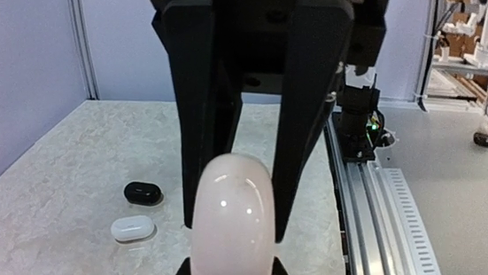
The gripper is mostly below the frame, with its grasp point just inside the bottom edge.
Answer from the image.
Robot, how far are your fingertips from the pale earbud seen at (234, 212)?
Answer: 38 millimeters.
